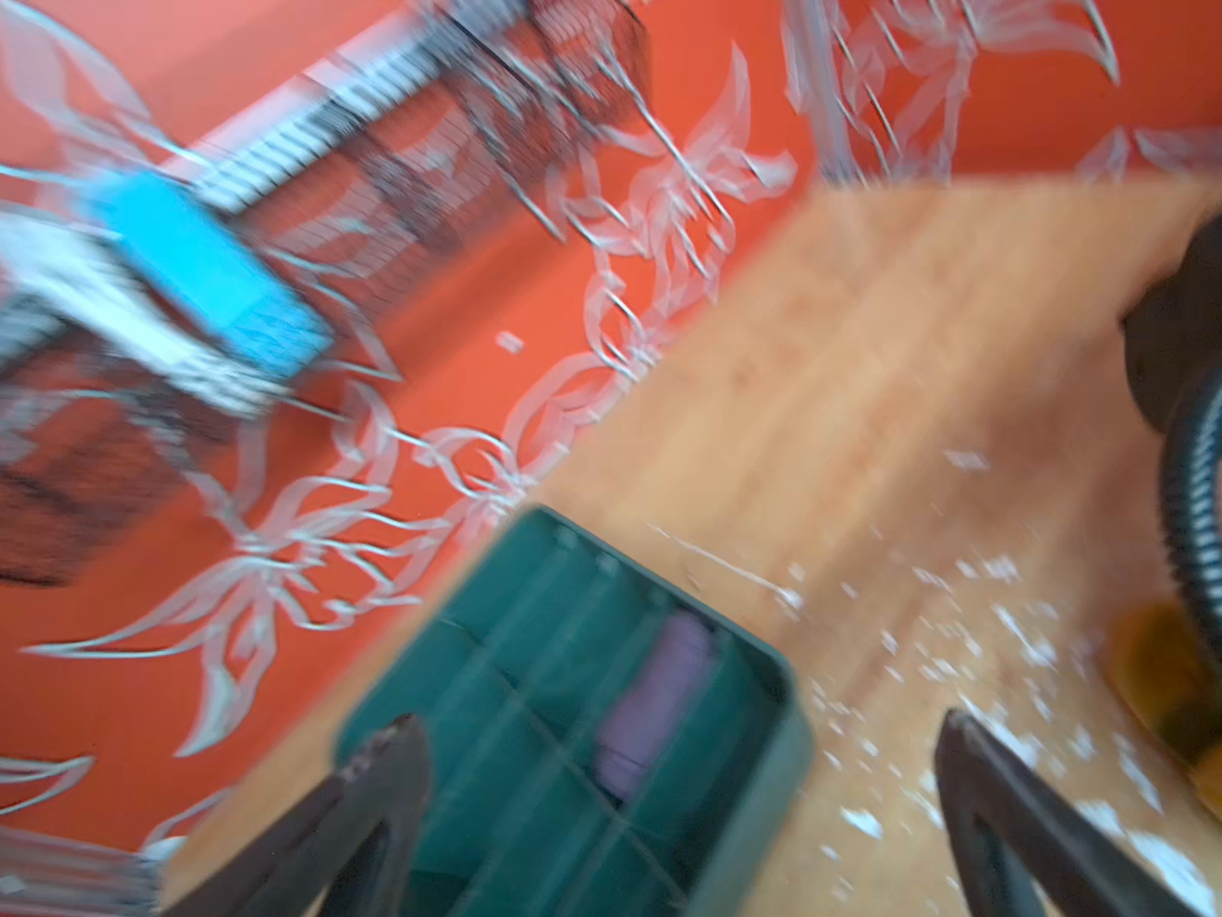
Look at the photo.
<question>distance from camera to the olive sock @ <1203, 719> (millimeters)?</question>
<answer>253 millimeters</answer>
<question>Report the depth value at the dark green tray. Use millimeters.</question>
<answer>270 millimeters</answer>
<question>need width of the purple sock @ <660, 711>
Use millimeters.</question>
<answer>40 millimeters</answer>
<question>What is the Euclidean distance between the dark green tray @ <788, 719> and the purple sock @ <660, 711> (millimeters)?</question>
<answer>90 millimeters</answer>
